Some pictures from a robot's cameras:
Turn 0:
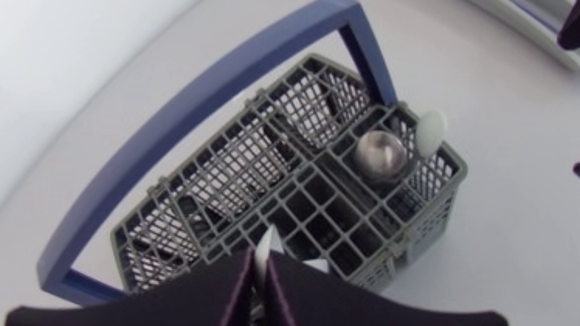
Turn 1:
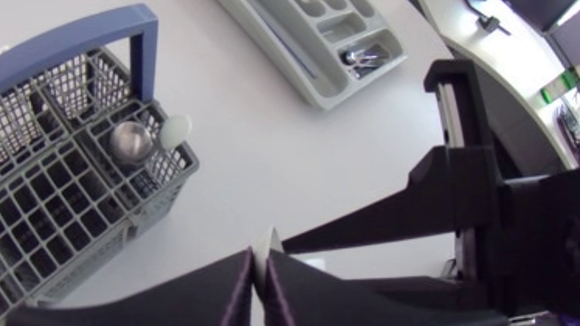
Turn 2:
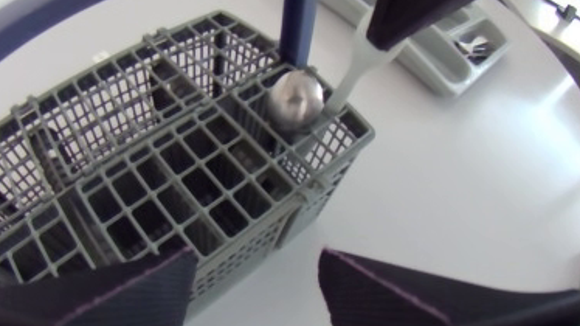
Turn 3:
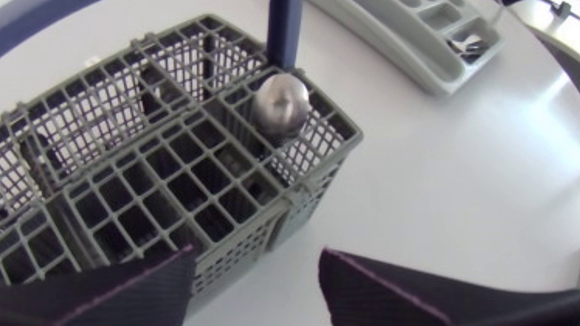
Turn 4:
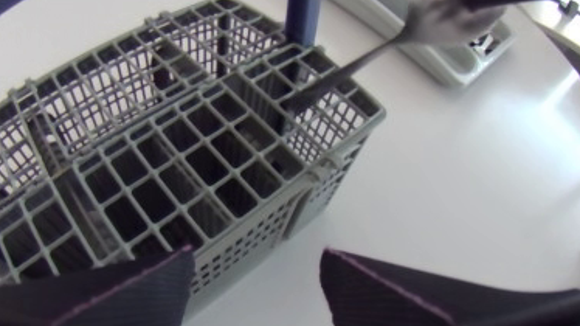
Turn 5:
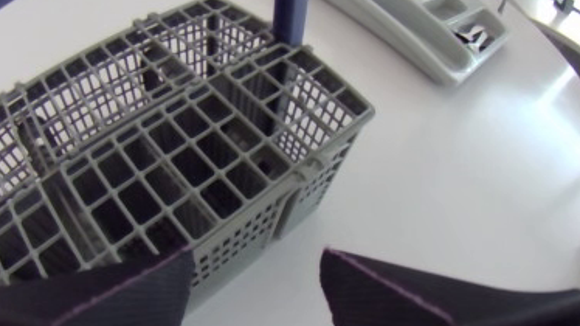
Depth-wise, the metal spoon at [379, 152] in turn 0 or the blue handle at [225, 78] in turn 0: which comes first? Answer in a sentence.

Checking the metal spoon at [379, 152] in turn 0 against the blue handle at [225, 78] in turn 0, the one with less depth is the blue handle.

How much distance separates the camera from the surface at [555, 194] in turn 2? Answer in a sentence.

The camera sees the surface at [555, 194] in turn 2 at a depth of 38.0 centimeters.

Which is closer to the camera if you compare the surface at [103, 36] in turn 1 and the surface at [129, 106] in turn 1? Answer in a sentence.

Checking the surface at [103, 36] in turn 1 against the surface at [129, 106] in turn 1, the one with less depth is the surface at [103, 36] in turn 1.

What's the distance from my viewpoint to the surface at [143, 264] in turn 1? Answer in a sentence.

The surface at [143, 264] in turn 1 lies at roughly 30.4 centimeters from the camera.

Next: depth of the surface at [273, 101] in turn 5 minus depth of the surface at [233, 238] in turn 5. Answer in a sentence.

Taking the surface at [233, 238] in turn 5 as the reference, the surface at [273, 101] in turn 5 is farther away by 2.5 centimeters.

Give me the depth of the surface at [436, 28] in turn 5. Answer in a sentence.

In camera coordinates, the surface at [436, 28] in turn 5 has a depth of 43.3 centimeters.

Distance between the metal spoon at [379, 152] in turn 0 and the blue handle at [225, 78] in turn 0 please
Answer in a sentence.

The blue handle at [225, 78] in turn 0 lies at a distance from the metal spoon at [379, 152] in turn 0 of about 9.0 centimeters.

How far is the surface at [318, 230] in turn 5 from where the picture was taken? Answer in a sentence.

The distance between the lens and the surface at [318, 230] in turn 5 is 27.6 centimeters.

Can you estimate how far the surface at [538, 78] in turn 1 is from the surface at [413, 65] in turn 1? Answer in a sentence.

The distance from the surface at [413, 65] in turn 1 to the surface at [538, 78] in turn 1 is 96.8 centimeters.

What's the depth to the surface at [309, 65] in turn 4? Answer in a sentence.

The depth at the surface at [309, 65] in turn 4 is 20.9 centimeters.

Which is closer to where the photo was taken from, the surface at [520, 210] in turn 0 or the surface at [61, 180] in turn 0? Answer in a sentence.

Comparing the surface at [520, 210] in turn 0 and the surface at [61, 180] in turn 0, the smaller distance from the camera belongs to the surface at [520, 210] in turn 0.

